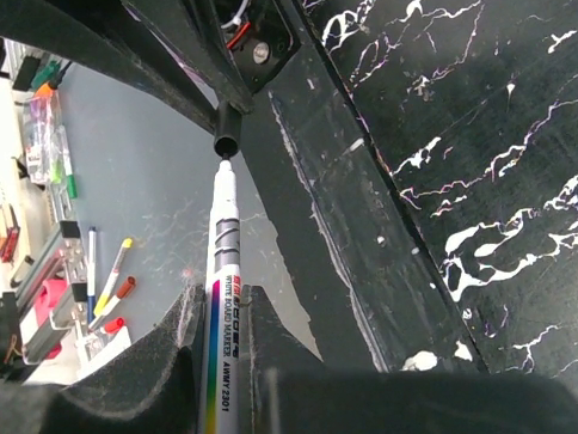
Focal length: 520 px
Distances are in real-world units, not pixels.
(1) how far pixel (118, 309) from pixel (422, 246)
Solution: The distance is about 46.1 cm.
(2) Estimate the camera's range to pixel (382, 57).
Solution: 39.3 cm from the camera.
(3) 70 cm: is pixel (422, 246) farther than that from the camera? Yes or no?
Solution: no
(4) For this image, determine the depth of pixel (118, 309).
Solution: Close to 67.7 cm.
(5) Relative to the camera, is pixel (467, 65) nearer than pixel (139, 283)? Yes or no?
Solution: yes
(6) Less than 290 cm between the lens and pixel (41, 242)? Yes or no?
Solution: yes
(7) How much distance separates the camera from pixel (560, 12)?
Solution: About 30.7 cm from the camera.
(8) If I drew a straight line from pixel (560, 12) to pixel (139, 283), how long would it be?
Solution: I get 52.1 cm.
